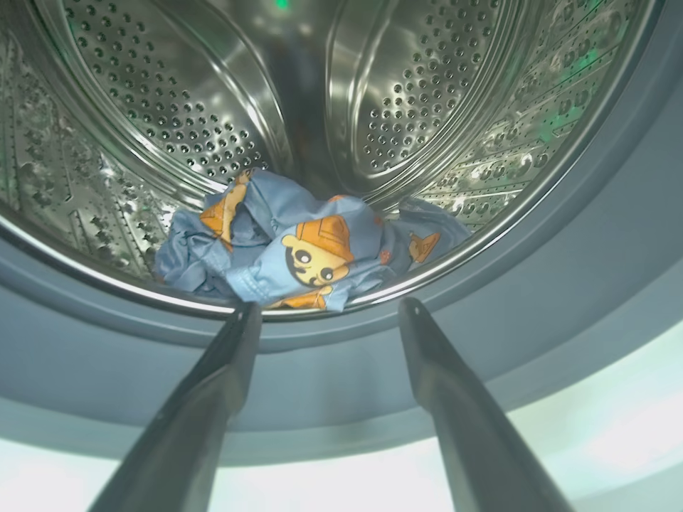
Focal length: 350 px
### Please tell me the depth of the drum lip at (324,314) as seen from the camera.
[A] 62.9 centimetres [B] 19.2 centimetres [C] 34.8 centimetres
B

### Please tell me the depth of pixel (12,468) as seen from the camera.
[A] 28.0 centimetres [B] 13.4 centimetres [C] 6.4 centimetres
B

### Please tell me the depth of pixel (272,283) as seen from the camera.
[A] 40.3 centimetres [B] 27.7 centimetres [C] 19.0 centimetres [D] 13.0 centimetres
C

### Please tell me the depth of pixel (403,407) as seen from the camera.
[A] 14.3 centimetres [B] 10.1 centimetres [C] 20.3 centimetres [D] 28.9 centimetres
A

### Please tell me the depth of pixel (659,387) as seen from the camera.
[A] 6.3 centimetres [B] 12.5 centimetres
B

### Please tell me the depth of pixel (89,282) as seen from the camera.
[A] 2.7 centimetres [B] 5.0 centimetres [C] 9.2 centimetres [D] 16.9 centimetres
D

